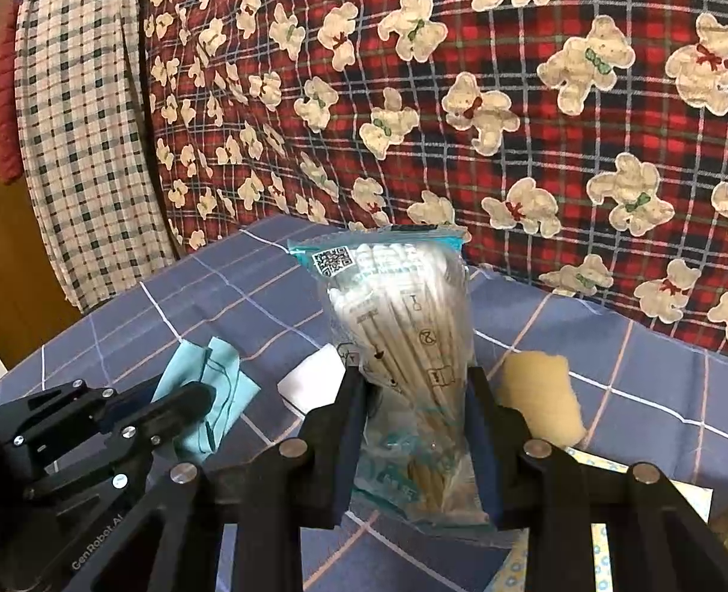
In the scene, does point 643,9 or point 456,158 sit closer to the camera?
point 643,9

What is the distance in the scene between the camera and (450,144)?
0.316 meters

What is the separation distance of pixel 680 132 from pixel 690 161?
0.080ft

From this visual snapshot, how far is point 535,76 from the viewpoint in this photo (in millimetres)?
226

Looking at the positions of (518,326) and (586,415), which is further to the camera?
(518,326)

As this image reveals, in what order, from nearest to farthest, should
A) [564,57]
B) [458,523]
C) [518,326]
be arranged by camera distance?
[458,523] < [564,57] < [518,326]

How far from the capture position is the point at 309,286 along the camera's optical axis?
0.408 metres

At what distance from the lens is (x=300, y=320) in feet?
1.182

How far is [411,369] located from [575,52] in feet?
0.845

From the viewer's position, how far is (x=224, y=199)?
72.8 cm

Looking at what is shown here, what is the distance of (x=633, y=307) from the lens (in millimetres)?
285

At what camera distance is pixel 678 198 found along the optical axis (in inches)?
7.92

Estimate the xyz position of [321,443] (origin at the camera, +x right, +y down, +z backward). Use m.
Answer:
(-0.011, 0.035, -0.084)

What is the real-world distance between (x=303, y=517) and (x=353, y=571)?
0.143 m

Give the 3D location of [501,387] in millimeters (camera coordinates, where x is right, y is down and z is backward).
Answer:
(80, 55, -201)

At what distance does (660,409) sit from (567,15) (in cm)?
30.8

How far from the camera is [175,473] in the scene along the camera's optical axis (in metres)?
0.070

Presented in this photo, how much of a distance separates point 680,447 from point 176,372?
32.3cm

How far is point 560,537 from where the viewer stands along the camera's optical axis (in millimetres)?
47

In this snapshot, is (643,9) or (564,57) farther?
(564,57)

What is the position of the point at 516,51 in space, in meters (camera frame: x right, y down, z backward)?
(0.113, -0.191, -0.223)

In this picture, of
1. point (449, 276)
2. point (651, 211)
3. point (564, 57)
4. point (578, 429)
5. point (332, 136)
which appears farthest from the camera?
point (332, 136)

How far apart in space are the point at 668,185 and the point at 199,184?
33.61 inches
